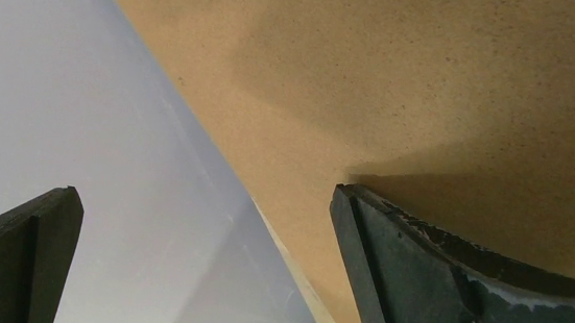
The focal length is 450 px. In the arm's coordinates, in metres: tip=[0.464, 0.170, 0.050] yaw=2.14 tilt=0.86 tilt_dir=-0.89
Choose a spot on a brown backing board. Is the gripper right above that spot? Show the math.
Brown backing board: at (401, 17)
Going straight down, the gripper lands at: (279, 142)
Offset right in the picture ≈ 0.026 m
Offset up in the picture ≈ 0.072 m
Picture right, in the arm's axes = (cos(yaw), sin(yaw)) = (cos(2.14), sin(2.14)) = (-0.539, 0.842)
Picture up, in the arm's axes = (-sin(yaw), cos(yaw)) = (-0.842, -0.539)
Move = offset right · picture right + offset up · picture up = 0.026 · (-0.539, 0.842) + 0.072 · (-0.842, -0.539) = (-0.075, -0.017) m
Target = tip + move = (0.464, 0.170) + (-0.075, -0.017) = (0.389, 0.153) m
Length of the move = √((-0.075)² + (-0.017)²) = 0.077 m
Lined up (within 0.02 m)? 0.077 ≥ 0.02, so no
